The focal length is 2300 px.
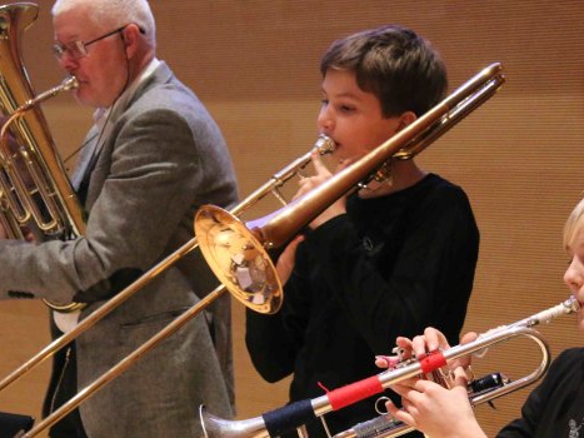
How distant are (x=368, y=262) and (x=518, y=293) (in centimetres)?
266

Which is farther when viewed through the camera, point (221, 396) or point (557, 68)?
point (557, 68)

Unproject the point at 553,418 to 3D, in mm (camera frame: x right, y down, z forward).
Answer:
(387, 296, 3409)

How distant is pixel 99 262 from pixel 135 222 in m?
0.11

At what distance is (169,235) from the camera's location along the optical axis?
4926 mm

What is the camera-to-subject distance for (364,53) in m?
4.21

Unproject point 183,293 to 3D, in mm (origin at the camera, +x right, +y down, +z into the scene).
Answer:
(-236, 162, 4985)

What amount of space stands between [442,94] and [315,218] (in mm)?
457

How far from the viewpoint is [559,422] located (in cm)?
338

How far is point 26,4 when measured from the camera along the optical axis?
5.34 metres

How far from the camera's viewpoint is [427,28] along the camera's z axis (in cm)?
686

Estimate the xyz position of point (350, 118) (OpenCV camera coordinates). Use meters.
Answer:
(0.11, -0.18, 4.20)

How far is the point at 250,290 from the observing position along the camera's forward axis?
400 cm

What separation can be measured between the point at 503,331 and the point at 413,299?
15.6 inches

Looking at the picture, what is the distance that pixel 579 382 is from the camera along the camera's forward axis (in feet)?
11.1

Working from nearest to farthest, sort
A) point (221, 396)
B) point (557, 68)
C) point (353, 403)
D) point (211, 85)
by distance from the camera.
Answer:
point (353, 403) < point (221, 396) < point (557, 68) < point (211, 85)

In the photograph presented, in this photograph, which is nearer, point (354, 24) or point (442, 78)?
point (442, 78)

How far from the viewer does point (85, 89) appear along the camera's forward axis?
5188 millimetres

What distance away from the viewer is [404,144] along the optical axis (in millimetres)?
3943

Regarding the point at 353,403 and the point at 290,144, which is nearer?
the point at 353,403

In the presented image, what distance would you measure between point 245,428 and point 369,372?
370mm

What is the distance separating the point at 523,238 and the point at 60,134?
2494mm

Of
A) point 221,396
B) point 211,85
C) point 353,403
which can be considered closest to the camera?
point 353,403
